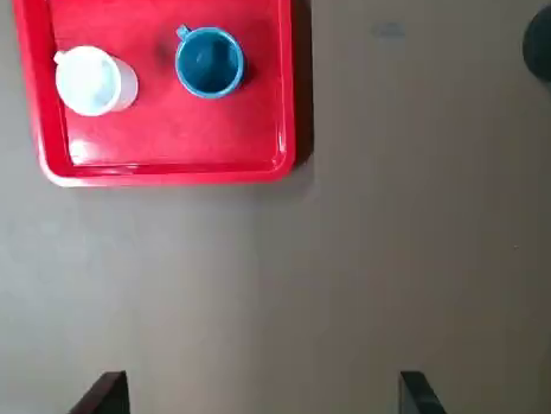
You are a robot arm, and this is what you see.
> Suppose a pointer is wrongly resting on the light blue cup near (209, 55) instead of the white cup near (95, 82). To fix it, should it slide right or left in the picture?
left
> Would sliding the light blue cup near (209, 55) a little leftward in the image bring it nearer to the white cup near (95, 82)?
yes
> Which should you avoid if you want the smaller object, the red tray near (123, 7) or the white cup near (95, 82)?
the red tray
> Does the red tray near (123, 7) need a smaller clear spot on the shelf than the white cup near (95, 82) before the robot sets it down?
no
